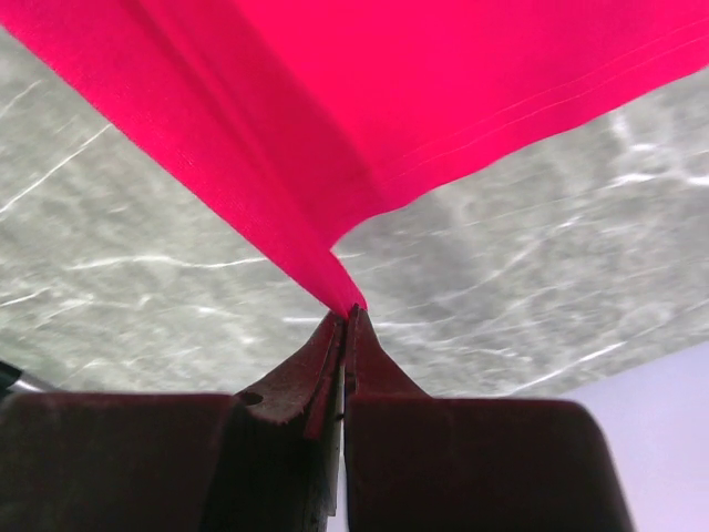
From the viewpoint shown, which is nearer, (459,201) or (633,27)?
(633,27)

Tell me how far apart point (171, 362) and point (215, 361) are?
0.02 metres

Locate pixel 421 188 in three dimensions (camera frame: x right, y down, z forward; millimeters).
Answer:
(25, -33, 191)

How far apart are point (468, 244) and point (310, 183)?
8.6cm

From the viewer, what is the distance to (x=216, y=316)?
8.94 inches

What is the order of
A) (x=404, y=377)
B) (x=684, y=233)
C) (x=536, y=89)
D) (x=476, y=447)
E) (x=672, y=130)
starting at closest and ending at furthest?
(x=476, y=447)
(x=404, y=377)
(x=536, y=89)
(x=672, y=130)
(x=684, y=233)

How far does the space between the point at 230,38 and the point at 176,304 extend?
132 mm

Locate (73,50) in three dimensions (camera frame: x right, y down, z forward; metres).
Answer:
(-0.091, -0.067, 0.135)

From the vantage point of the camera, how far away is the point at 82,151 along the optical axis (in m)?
0.16

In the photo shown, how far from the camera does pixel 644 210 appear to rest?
0.22 metres

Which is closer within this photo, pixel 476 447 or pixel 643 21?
pixel 476 447

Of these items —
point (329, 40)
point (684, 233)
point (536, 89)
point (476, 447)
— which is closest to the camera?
point (476, 447)

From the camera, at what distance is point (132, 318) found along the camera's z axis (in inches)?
8.66

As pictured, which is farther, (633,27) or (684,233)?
(684,233)

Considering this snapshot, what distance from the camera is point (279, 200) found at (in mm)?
182

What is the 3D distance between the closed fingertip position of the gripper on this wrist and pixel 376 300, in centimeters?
8.7

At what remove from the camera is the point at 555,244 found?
0.23m

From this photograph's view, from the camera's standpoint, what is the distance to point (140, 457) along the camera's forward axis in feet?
0.10

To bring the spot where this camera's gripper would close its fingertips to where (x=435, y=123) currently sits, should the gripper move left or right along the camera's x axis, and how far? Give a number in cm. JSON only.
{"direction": "right", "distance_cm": 3.4}

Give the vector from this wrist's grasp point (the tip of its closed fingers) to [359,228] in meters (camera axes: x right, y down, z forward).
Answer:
(0.004, -0.035, 0.052)

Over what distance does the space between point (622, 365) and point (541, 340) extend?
0.08 m

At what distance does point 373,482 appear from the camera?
0.03 meters

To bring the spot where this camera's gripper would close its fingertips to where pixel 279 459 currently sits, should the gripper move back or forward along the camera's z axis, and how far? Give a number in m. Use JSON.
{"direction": "back", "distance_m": 0.099}

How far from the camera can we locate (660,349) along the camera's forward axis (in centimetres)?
30.7

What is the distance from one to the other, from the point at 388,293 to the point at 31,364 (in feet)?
0.65

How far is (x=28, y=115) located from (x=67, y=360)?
0.465 ft

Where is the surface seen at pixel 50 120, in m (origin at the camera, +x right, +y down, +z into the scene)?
(-0.110, -0.051, 0.152)
